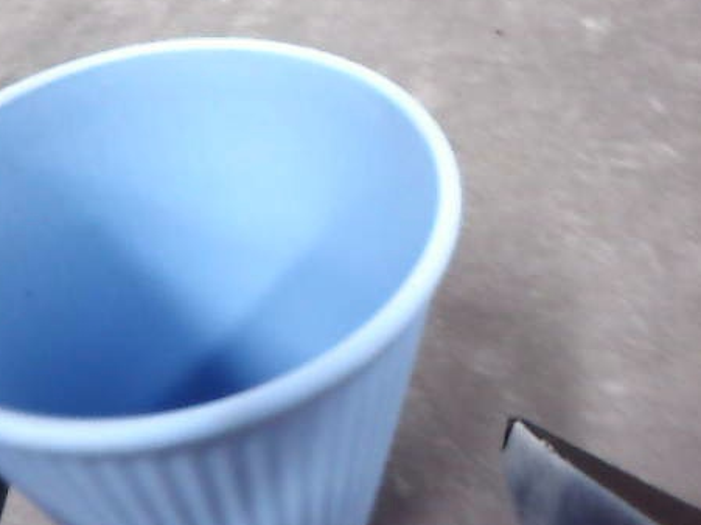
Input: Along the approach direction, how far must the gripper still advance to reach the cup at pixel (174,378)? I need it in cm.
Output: around 3.5 centimetres
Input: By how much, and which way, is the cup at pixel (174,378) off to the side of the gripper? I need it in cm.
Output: 2.1 centimetres to the left
